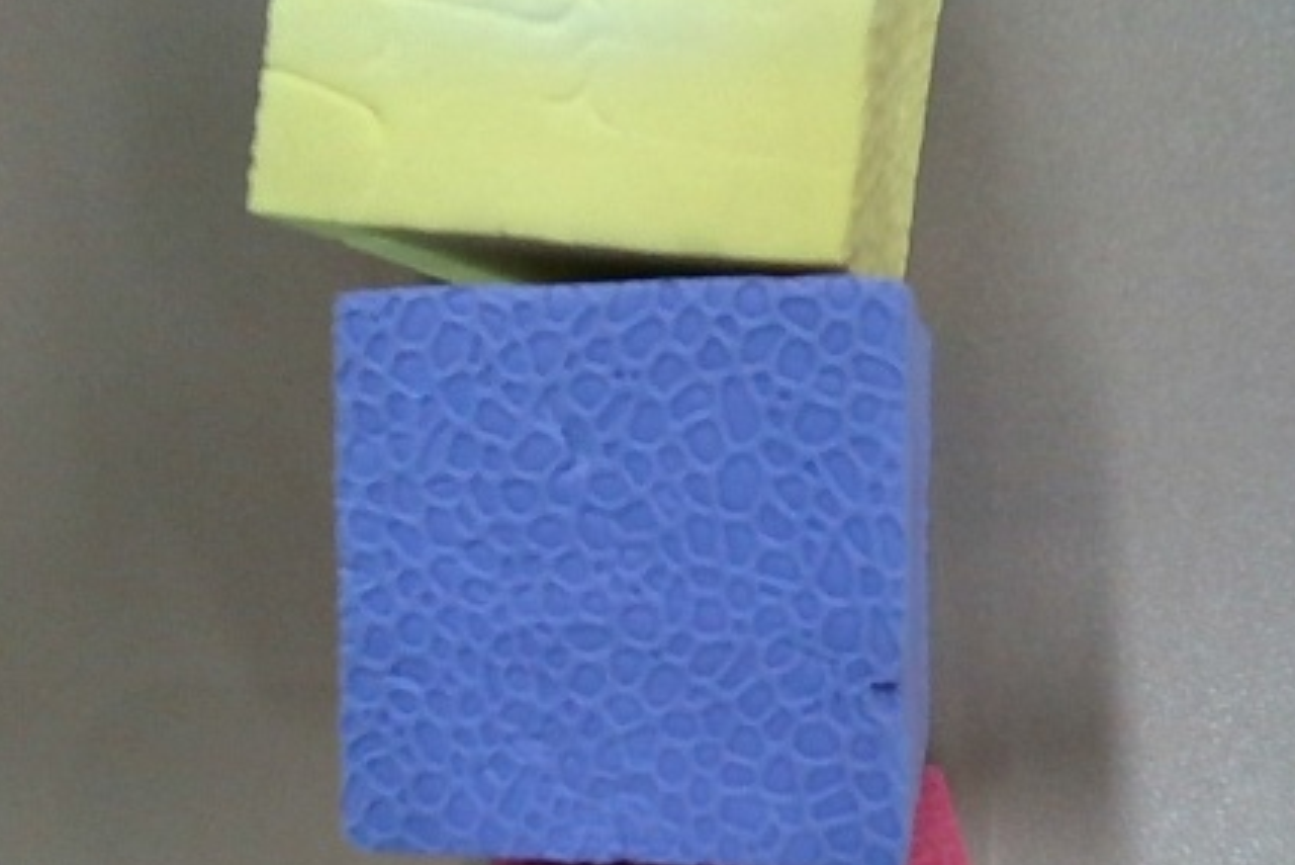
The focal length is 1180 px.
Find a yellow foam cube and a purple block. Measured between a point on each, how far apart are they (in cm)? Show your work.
Yellow foam cube: at (592, 31), depth ≈ 11.1 cm
Purple block: at (632, 502), depth ≈ 11.0 cm
Difference across the image ≈ 4.5 cm
Depth difference = 11.1 − 11.0 = 0.1 cm
Distance = √(difference across the image² + depth difference²) = √(4.5² + 0.1²) = 4.5 cm
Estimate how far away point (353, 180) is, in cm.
11.4
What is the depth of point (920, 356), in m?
0.131
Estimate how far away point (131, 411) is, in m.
0.187
